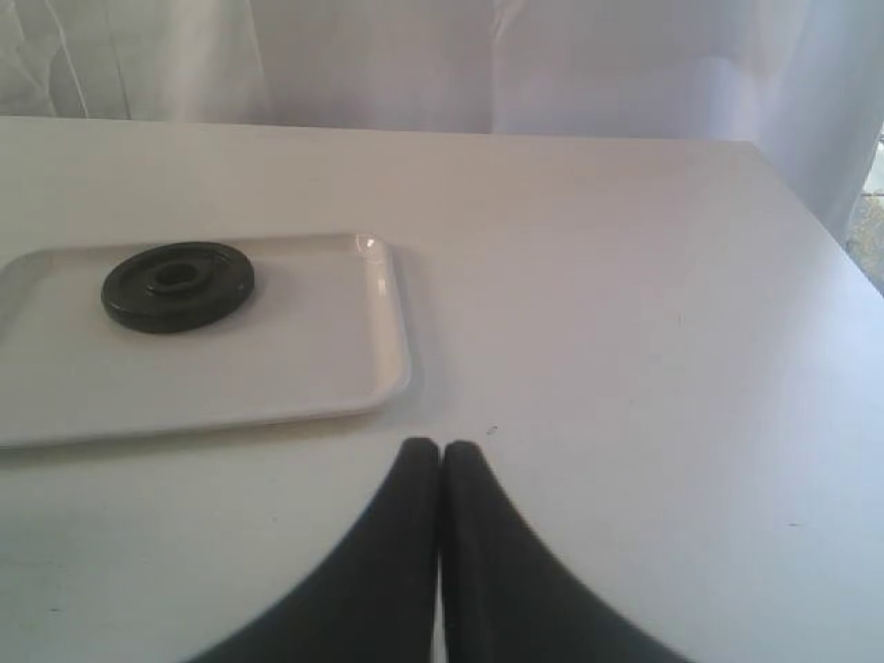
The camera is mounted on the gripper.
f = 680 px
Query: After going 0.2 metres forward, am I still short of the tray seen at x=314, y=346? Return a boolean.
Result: true
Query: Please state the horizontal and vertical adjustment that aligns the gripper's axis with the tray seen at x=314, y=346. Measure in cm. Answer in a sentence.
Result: To center the tray seen at x=314, y=346 on the tool axis, the gripper moves 7.3 centimetres left and 10.0 centimetres down.
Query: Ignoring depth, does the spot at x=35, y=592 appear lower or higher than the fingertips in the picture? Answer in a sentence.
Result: In the picture, the spot at x=35, y=592 appears lower than the fingertips.
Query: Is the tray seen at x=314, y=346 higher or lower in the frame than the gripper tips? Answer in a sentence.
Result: The tray seen at x=314, y=346 is higher in the frame.
